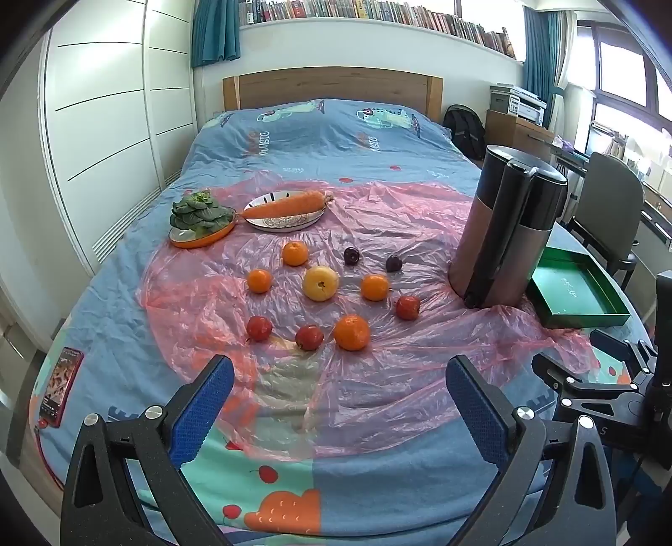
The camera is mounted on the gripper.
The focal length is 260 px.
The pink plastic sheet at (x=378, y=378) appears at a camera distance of 28cm.
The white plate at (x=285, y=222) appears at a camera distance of 54cm.
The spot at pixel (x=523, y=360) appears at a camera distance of 27cm.
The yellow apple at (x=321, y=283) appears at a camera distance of 37cm.
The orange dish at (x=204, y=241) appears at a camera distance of 48cm.
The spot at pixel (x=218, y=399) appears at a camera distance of 9cm.
